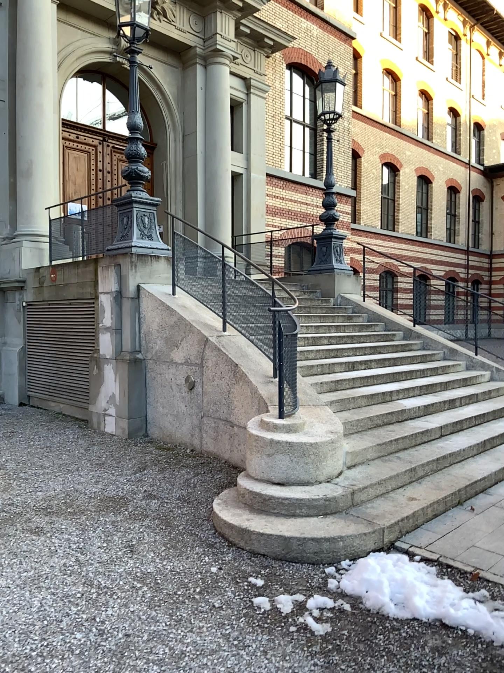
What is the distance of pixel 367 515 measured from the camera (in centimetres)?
400

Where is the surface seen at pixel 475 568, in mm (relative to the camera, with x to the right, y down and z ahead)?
(1418, 1508, 3512)

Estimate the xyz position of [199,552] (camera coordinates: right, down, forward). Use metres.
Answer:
(-0.34, 1.47, 3.67)

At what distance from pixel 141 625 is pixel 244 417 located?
2161 mm

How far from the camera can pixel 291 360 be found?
4.75 m

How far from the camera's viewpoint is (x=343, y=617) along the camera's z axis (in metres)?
2.97

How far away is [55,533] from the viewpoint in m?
3.85

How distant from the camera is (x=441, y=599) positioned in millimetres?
3145

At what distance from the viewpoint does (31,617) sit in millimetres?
2883

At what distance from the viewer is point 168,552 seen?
365cm

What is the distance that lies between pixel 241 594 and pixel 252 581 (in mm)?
164

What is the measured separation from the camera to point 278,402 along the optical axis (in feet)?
15.3

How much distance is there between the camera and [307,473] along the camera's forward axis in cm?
423

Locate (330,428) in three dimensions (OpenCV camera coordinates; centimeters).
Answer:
(65, 80, 449)
